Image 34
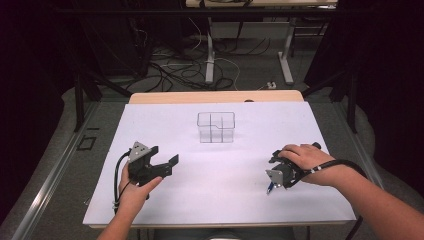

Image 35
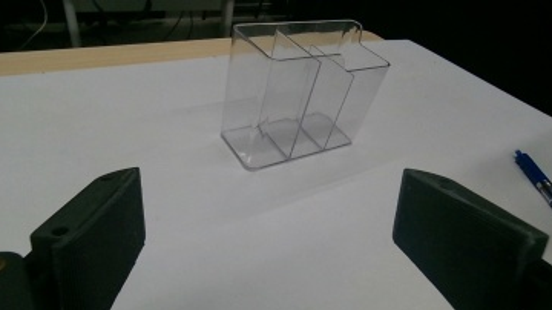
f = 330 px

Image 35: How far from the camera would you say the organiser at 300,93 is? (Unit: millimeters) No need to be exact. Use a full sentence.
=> The z-distance from the camera to the organiser at 300,93 is 252 mm.
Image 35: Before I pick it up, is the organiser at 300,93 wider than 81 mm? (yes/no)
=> yes
